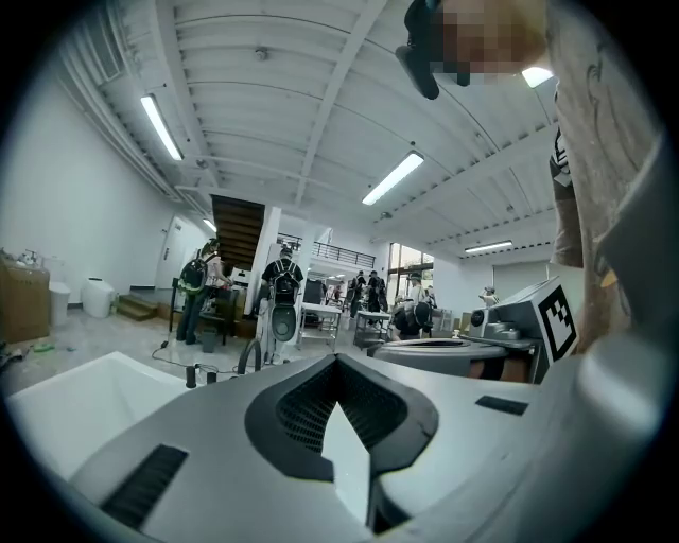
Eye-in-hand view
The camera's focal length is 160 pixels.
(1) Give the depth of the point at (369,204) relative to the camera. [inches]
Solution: 95.7 in.
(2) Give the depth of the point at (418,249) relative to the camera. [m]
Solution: 4.341 m.
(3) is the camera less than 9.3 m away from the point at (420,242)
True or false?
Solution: True.
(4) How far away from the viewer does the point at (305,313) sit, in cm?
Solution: 281.8 cm.
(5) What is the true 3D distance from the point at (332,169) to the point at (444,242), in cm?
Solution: 357.0 cm.
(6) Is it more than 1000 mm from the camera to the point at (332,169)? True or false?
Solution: True.
